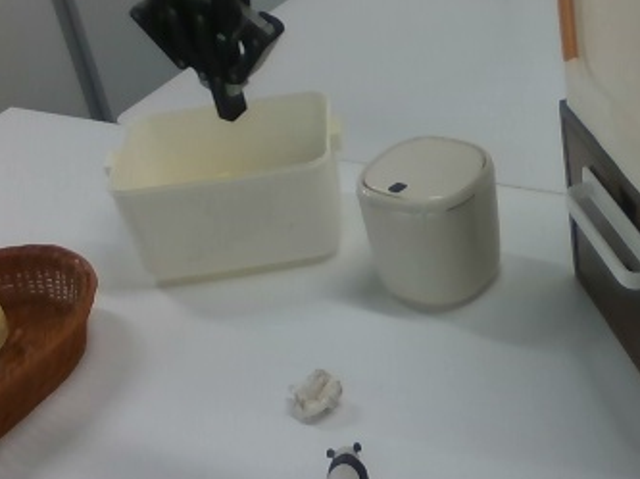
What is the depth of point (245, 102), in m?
0.914
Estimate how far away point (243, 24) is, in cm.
84.4
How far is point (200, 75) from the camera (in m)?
0.892
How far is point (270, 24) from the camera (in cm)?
84.5
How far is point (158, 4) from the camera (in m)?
0.865
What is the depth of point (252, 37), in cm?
83.7
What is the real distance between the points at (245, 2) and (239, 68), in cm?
5.0
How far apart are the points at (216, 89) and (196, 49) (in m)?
0.037
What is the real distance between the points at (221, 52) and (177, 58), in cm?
4.6
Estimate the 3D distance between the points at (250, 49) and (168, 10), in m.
0.068
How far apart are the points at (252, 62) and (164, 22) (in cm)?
8.6
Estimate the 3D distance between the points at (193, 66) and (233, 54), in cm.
3.5
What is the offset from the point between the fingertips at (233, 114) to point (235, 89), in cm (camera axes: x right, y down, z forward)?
0.7, -1.6, -2.8
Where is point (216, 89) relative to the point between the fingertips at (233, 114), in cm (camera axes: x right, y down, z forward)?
-0.8, -1.6, -2.8
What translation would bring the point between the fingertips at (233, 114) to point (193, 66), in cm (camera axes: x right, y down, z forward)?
-2.6, -3.4, -2.6
